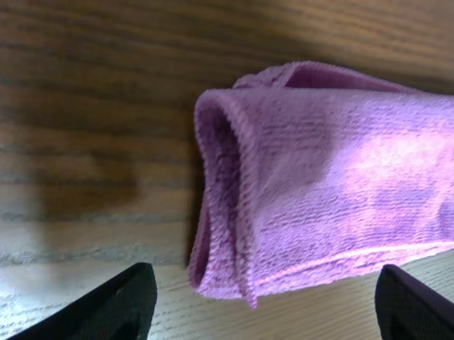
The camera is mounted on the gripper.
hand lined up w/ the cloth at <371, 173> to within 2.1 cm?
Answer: nope
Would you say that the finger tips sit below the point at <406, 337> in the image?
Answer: Nope.
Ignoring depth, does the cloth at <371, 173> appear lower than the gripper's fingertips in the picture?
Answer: Nope.
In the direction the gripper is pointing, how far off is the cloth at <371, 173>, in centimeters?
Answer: Around 5.6 cm to go.
